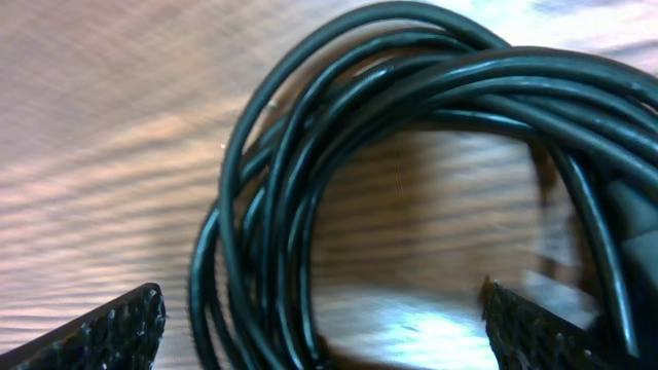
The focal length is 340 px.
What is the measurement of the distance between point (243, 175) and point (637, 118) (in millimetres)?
97

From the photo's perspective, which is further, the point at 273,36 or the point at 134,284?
the point at 134,284

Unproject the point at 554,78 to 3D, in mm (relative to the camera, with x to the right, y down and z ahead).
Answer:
(50, -24, 74)

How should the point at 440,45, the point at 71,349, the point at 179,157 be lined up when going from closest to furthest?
the point at 71,349, the point at 440,45, the point at 179,157

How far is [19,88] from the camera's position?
114mm

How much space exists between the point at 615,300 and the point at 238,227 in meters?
0.10

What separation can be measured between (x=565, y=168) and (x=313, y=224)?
68mm

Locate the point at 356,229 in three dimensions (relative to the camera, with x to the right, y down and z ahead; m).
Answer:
(0.008, 0.013, 0.102)

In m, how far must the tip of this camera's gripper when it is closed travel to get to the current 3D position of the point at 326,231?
0.02

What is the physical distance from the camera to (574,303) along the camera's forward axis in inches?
3.72

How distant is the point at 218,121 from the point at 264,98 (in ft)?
0.06

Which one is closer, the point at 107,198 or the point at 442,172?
the point at 442,172

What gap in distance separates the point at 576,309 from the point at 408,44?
3.48 inches

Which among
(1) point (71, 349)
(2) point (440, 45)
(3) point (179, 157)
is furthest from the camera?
(3) point (179, 157)

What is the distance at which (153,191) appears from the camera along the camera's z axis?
0.11 m

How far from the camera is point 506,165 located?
3.57 inches

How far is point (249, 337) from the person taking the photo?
0.336 feet

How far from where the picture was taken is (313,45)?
91 mm

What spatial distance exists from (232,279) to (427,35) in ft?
0.28

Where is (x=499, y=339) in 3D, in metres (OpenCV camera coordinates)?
(0.046, 0.042, 0.090)

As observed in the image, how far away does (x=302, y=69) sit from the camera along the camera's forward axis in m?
0.10

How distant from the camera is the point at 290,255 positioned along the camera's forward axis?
9.9 cm

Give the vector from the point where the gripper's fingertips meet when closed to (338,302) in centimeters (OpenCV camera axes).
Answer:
(0.4, 0.4, 1.2)

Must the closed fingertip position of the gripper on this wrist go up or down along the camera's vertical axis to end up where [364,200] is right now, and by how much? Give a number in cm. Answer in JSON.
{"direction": "up", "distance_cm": 2.9}

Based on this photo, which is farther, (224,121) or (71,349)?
(224,121)

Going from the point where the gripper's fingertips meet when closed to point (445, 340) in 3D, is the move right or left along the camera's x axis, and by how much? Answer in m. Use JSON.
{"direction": "right", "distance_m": 0.037}

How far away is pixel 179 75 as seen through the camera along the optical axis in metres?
0.10
